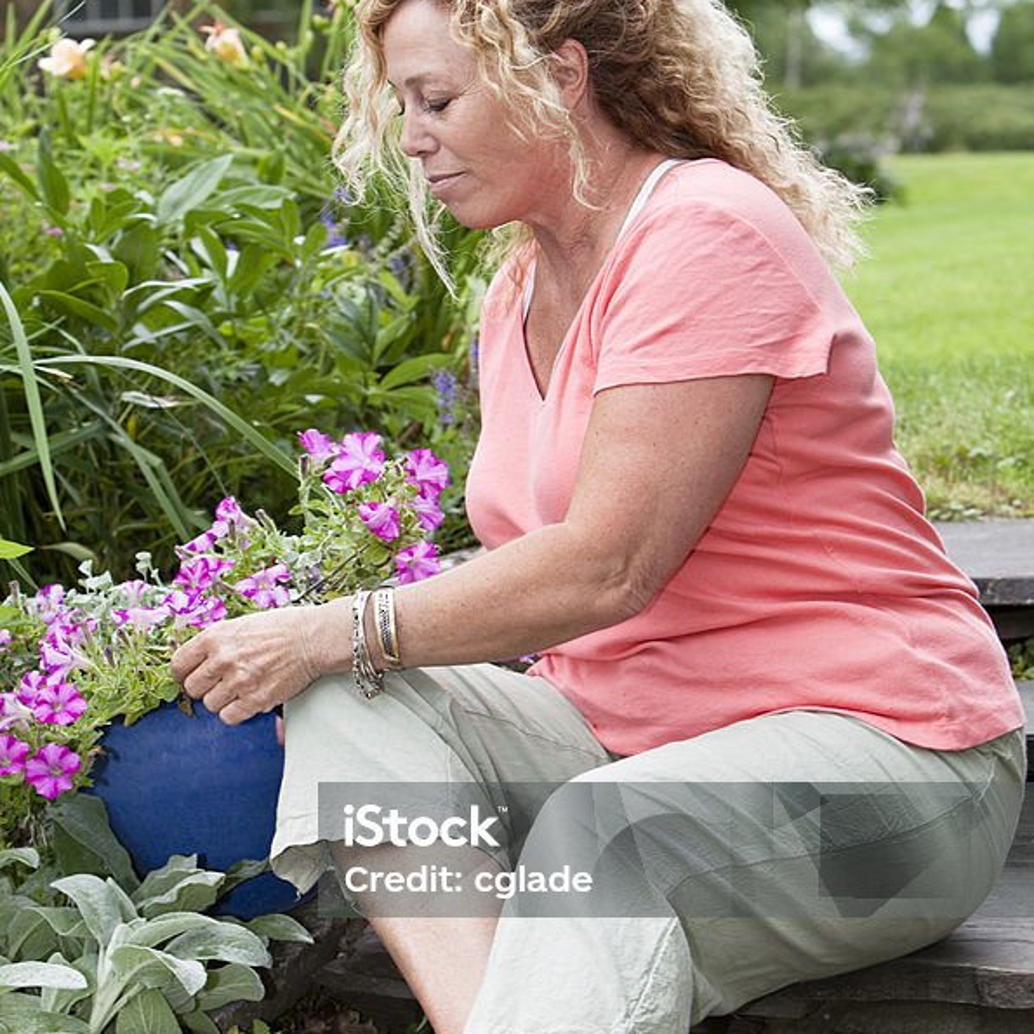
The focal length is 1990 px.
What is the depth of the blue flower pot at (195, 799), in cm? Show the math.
Opposite edges: (218, 719), (218, 913)
Physical size ≈ 20.5 cm
Size in pixels = 913 − 719 = 194 px
Distance = focal length × physical size / size in pixels = 1990 × 20.5 / 194 = 210.3 cm
